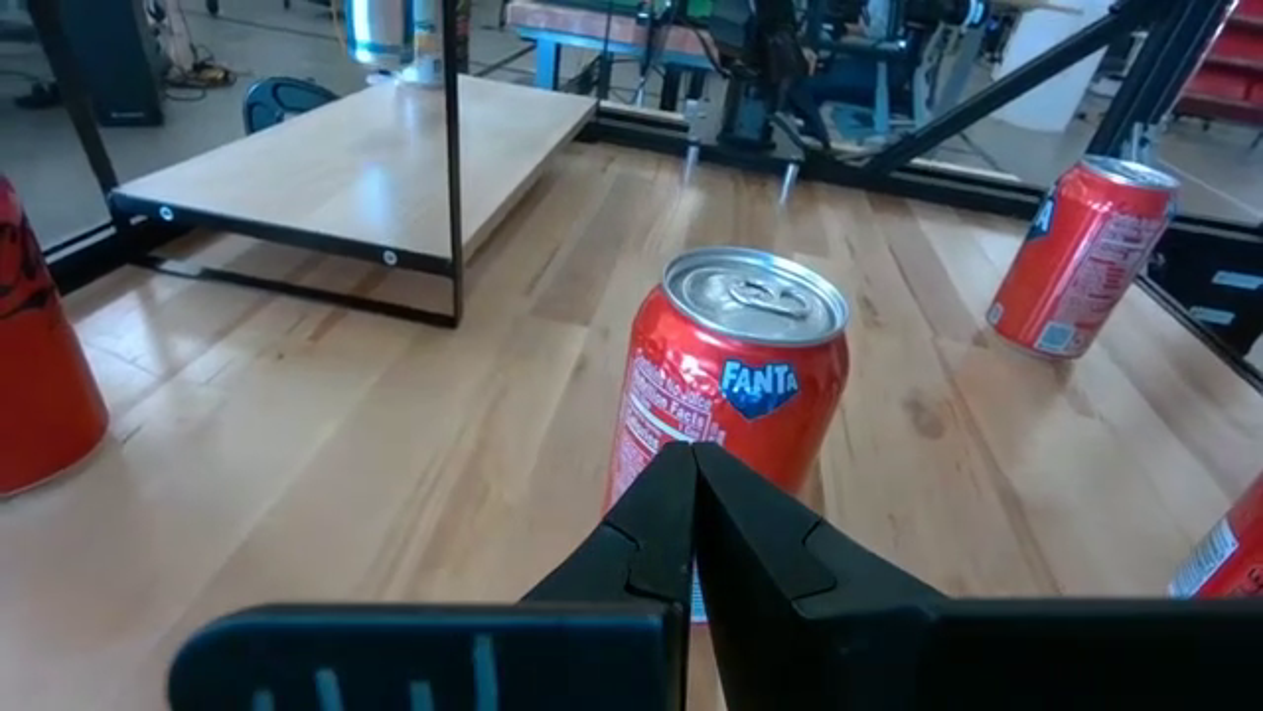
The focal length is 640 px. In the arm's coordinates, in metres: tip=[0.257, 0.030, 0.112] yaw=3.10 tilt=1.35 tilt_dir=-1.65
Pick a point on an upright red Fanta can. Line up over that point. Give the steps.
Upright red Fanta can: pixel (741, 376)
Spot straight below the gripper: below the image
Offset right in the image ~ 0.020 m
Offset up in the image ~ 0.055 m
Image right, in the arm's axes = (cos(yaw), sin(yaw)) = (cos(3.10), sin(3.10)) = (-0.999, 0.042)
Image up, in the arm's axes = (-sin(yaw), cos(yaw)) = (-0.042, -0.999)
Move = offset right * image right + offset up * image up = 0.020 * (-0.999, 0.042) + 0.055 * (-0.042, -0.999) = (-0.022, -0.054) m
Goal = tip + move = (0.257, 0.030) + (-0.022, -0.054) = (0.235, -0.024) m
Distance to move = sqrt((-0.022)**2 + (-0.054)**2) = 0.058 m
Lined up to begin with (within 0.02 m)? 0.058 >= 0.02, so no
